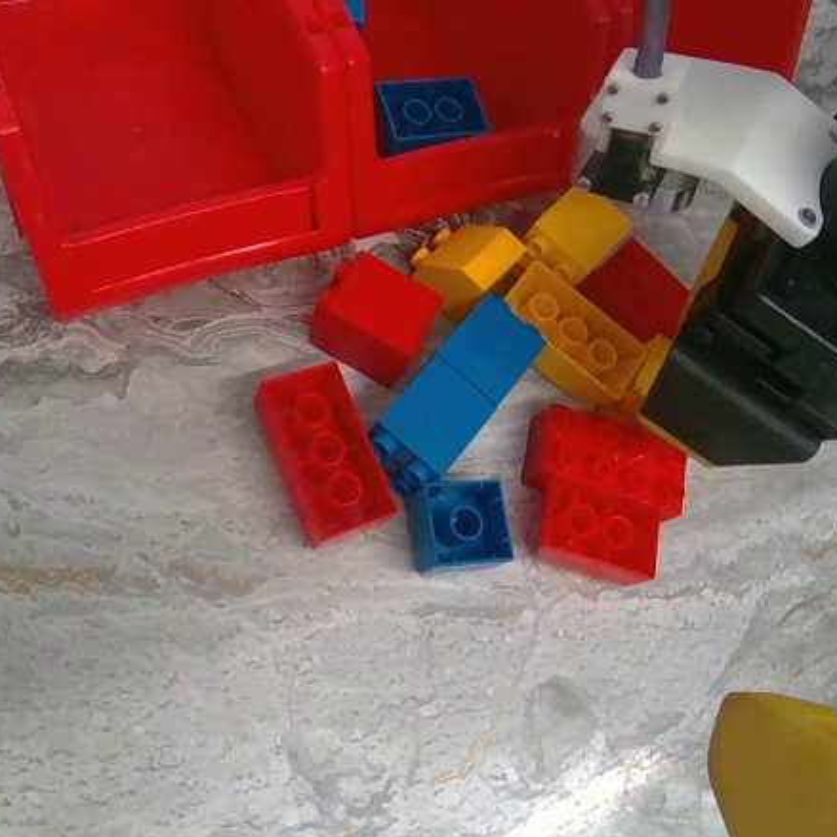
Q1. does the gripper need to shift left to line up with the blue brick at x=492, y=347
Options: Yes | No
A1. No

Q2. How far am I from the red tray at x=183, y=142, measured at the fingertips?
Options: 30 centimeters | 65 centimeters | 14 centimeters
A2. 30 centimeters

Q3. How far does the hand have to reach forward to get level with the blue brick at x=492, y=347?
Options: 12 centimeters | 7 centimeters | 22 centimeters | 4 centimeters
A3. 22 centimeters

Q4. How much farther forward along the gripper's axis is the blue lego at x=458, y=515 than the fingertips?
Options: 10 centimeters | 18 centimeters
A4. 18 centimeters

Q5. side-to-side offset of the blue lego at x=458, y=515 from fingertips
Options: 5 centimeters left | 5 centimeters right
A5. 5 centimeters right

